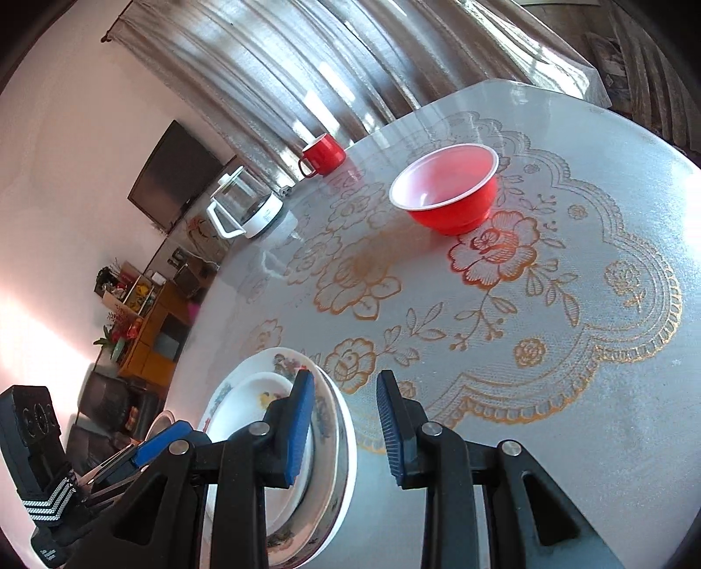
Report the depth value at the point at [115, 293].
Answer: 223.9 cm
How far into the scene is the point at [436, 242], counting from the camera?
Answer: 24.9 cm
Next, the distance between the point at [170, 377] and the point at [505, 122].
Answer: 300.4 cm
What's the depth to the point at [170, 377]?
Answer: 226.8 cm
Estimate how far from the lens the point at [506, 223] is.
Answer: 20.5 cm
For this image, determine the depth of the point at [505, 122].
Answer: 29.3 cm
How far is the point at [551, 198] from where the picture was taken?
Answer: 18.2 cm
how far between the point at [506, 223] and the point at [436, 242]
Answer: 7.4 cm
